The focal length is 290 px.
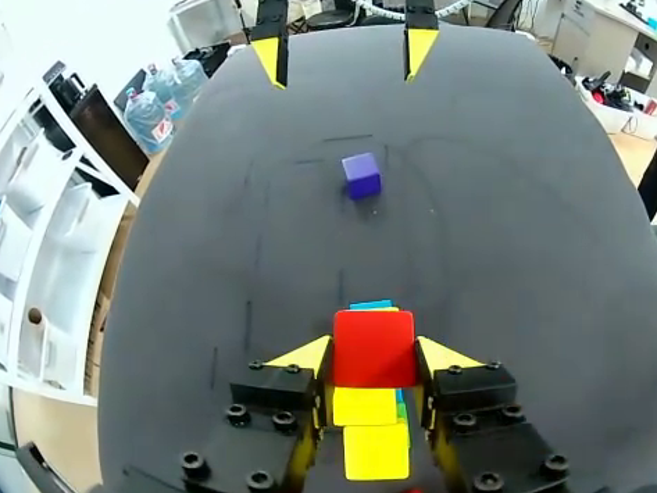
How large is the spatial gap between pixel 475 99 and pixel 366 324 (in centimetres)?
36.6

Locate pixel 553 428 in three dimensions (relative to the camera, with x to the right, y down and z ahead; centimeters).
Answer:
(17.4, 15.7, 15.1)

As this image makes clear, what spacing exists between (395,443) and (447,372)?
2.66 inches

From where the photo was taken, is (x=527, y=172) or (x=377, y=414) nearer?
(x=377, y=414)

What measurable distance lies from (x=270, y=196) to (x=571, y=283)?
1.053 feet

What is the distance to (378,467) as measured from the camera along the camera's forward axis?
0.357ft

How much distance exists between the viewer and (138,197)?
4.799 ft

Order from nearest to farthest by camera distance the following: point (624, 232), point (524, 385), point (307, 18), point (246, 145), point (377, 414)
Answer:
point (377, 414) < point (524, 385) < point (624, 232) < point (246, 145) < point (307, 18)

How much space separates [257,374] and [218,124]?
0.423 metres

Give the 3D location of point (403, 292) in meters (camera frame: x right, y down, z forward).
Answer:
(0.062, 0.039, 0.237)

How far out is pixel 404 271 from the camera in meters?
0.245

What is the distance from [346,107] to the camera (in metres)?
0.358

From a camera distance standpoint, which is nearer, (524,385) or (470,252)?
(524,385)

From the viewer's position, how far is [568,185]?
24.2 centimetres

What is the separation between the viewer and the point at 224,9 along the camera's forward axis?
2.136 m

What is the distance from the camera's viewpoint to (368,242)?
0.264 metres

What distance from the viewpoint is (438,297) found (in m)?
0.228
